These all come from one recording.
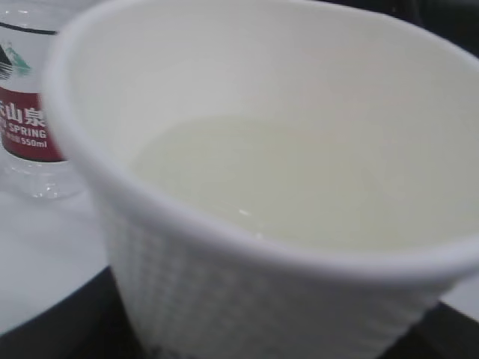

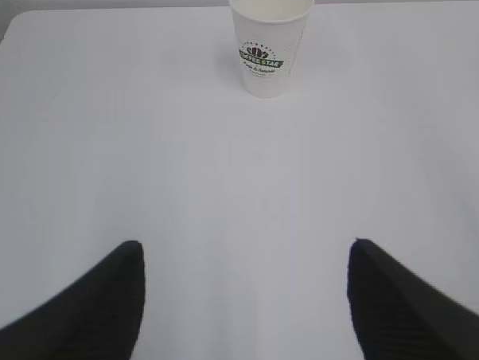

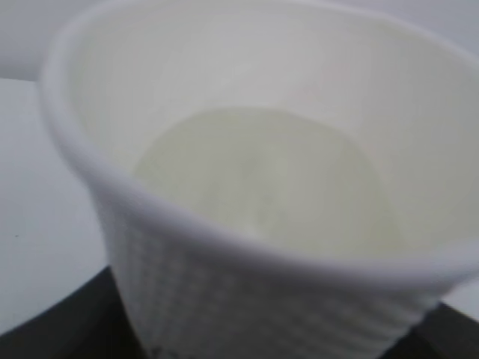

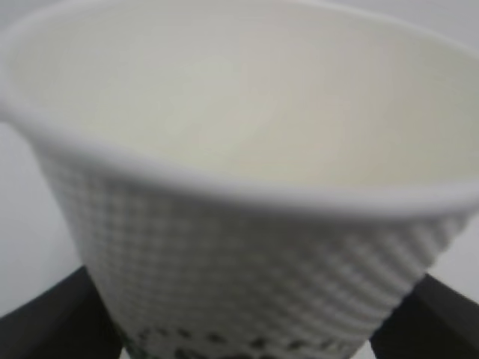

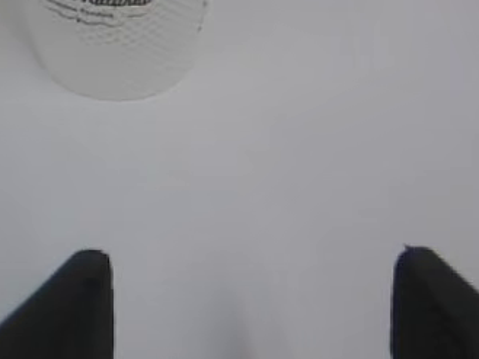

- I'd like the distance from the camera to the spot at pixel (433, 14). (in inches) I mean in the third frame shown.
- Approximately 10.9 inches.
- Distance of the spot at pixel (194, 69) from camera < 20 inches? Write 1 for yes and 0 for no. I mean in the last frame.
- 1
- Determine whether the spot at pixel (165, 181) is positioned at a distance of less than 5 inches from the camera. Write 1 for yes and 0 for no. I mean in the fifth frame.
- 0
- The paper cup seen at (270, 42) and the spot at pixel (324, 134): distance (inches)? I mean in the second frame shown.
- Somewhere around 5.0 inches.
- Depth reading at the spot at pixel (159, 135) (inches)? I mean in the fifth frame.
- Estimated at 9.5 inches.
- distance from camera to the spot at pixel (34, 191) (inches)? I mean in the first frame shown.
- That's 10.8 inches.
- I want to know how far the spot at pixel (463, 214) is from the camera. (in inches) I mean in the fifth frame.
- The depth is 9.3 inches.
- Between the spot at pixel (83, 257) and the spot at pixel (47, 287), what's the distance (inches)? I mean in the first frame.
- It comes to 1.1 inches.
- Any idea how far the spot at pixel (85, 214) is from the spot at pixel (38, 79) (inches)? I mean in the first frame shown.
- About 4.0 inches.
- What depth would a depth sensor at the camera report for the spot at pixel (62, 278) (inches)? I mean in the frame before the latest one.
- 6.2 inches, roughly.
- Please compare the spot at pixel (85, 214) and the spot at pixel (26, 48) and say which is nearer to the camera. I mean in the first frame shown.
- The spot at pixel (26, 48) is in front.
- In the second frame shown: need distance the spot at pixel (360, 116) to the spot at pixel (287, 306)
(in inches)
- About 10.3 inches, straight-line.
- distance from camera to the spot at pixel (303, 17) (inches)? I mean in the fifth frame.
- Around 11.4 inches.
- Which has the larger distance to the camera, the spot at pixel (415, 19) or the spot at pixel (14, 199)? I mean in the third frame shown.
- The spot at pixel (415, 19) lies farther out.
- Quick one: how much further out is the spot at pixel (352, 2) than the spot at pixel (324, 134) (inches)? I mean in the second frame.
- Close to 7.7 inches.
